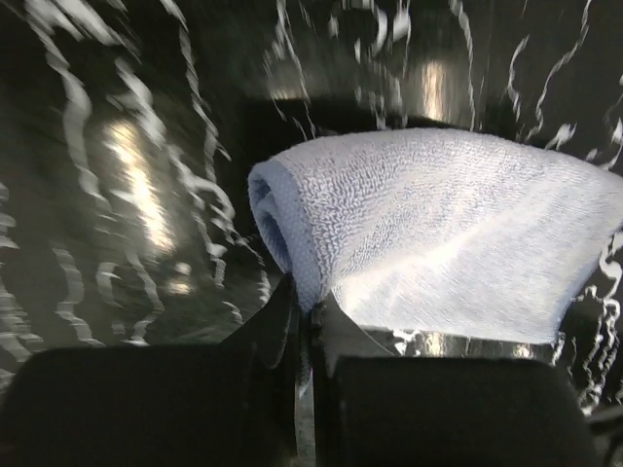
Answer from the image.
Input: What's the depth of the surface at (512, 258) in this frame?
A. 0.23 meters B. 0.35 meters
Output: A
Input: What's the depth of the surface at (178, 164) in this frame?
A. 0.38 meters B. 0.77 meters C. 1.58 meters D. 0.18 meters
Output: D
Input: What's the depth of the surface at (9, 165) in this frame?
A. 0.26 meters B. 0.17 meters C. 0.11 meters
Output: B
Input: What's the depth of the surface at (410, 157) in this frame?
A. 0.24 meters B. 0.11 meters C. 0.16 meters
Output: C
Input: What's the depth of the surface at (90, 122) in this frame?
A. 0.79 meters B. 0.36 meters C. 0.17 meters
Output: C
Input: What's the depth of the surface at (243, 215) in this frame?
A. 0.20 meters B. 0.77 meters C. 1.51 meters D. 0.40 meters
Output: A
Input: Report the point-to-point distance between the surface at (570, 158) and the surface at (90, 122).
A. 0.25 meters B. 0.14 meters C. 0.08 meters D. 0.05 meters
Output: A
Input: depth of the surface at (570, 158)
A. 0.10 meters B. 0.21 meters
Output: B
